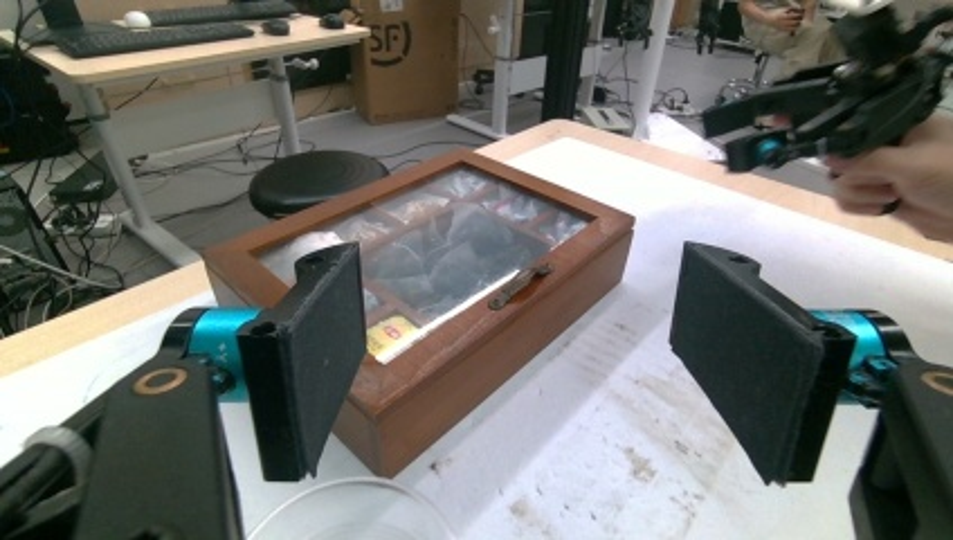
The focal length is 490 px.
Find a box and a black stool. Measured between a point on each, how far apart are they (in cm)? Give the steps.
Box: at (495, 253), depth: about 35.7 cm
Black stool: at (309, 176), depth: about 110.0 cm
Gap in the image plane: about 43.6 cm
Depth gap = 110.0 - 35.7 = 74.3 cm
Straight-line distance = sqrt(gap in the image plane^2 + depth gap^2) = sqrt(43.6^2 + 74.3^2) = 86.1 cm
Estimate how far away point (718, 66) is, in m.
3.67
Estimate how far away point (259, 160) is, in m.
2.21
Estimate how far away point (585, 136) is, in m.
0.73
